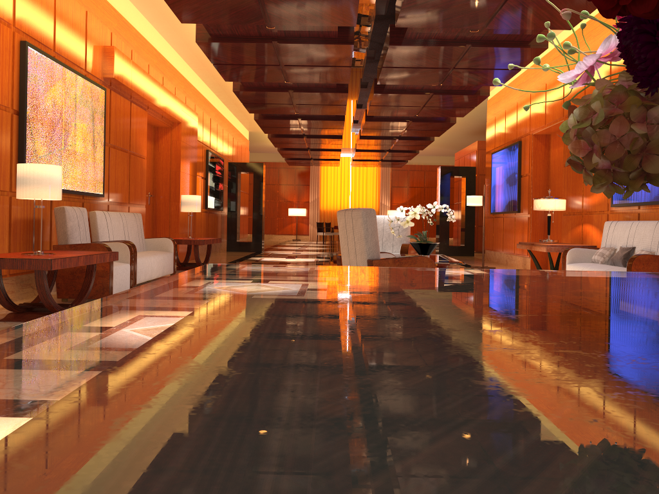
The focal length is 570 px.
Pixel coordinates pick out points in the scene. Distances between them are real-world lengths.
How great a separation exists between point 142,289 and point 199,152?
42.3 feet

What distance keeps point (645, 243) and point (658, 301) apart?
6.40 m

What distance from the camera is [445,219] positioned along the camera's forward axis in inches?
624

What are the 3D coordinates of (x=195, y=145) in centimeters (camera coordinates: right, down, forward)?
(-287, -170, 1223)

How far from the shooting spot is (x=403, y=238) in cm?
772

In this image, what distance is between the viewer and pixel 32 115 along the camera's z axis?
5.77 metres

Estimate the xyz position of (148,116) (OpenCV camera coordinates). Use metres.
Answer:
(-3.13, -1.87, 9.85)

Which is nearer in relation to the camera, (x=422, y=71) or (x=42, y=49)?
(x=42, y=49)

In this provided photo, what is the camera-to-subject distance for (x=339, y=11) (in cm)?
657

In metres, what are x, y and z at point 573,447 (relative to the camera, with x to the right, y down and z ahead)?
(0.10, 0.09, 0.24)

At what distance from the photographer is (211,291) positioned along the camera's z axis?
2.48ft

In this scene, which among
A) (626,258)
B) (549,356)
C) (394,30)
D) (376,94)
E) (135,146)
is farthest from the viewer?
(376,94)

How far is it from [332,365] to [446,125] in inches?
554

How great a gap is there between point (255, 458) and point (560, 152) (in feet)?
36.7

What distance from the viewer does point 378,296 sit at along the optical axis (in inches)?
28.7

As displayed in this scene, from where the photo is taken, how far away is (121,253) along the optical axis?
6257 millimetres

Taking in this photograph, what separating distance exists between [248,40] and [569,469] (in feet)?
26.5

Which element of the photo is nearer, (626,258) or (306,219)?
(626,258)

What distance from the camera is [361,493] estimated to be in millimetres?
196

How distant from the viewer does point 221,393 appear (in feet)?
1.01

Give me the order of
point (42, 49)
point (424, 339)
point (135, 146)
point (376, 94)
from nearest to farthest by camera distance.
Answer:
point (424, 339), point (42, 49), point (135, 146), point (376, 94)

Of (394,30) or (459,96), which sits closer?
(394,30)

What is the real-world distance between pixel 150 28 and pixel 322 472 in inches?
414
